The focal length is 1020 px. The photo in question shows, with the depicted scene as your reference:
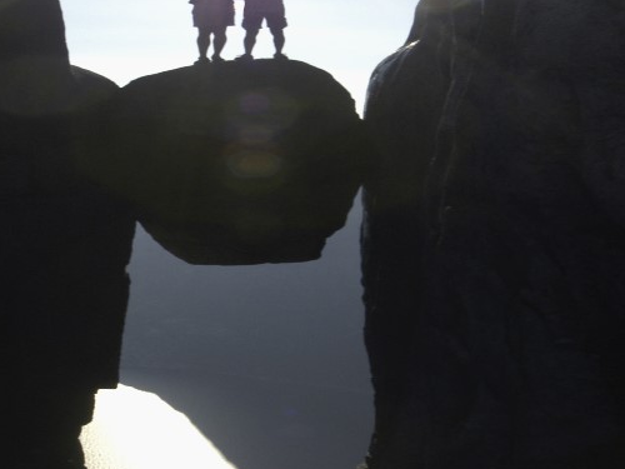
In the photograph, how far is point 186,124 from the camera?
18483 millimetres

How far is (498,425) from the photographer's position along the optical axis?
13.0 metres

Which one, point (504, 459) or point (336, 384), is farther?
point (336, 384)

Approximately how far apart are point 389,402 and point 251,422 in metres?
44.5

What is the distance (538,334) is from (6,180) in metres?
9.10

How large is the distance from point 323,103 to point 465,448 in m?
7.54

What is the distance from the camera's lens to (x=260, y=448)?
5431cm

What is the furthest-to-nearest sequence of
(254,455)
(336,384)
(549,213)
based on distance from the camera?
(336,384), (254,455), (549,213)

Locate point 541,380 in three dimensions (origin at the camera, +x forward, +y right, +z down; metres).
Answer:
(12.13, 2.68, 1.71)

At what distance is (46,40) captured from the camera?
17.3 metres

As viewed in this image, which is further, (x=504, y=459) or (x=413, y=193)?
(x=413, y=193)

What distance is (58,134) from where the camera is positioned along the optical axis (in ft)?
58.4

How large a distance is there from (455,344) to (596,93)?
4.61 m

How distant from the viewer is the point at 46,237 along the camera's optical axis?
60.0 ft

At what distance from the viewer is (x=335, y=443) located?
185ft

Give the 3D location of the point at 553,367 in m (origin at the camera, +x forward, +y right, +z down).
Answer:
(11.98, 2.77, 1.53)

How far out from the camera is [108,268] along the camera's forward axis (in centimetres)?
2089

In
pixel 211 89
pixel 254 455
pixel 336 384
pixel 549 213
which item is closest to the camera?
pixel 549 213

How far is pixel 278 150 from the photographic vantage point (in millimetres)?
18814

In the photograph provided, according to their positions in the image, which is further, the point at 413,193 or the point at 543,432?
the point at 413,193

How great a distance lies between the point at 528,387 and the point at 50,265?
9.85 m

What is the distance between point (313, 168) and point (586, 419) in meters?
8.93

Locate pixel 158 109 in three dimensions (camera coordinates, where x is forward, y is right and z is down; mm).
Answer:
(18673, -2836, -2294)
